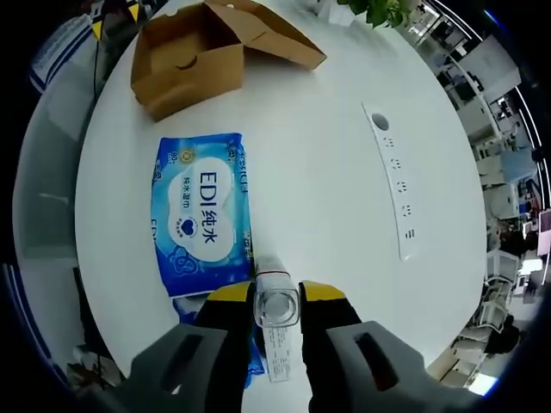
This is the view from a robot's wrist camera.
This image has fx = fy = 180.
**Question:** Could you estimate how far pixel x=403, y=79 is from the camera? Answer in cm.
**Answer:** 34.0 cm

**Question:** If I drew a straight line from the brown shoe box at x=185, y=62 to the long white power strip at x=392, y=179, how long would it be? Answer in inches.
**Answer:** 13.9 in

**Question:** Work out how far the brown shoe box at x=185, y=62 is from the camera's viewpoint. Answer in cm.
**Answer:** 14.8 cm

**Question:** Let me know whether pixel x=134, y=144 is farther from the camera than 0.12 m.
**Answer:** Yes

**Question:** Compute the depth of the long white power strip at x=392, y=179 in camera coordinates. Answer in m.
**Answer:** 0.264 m

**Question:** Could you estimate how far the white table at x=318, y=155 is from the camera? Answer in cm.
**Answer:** 24.8 cm

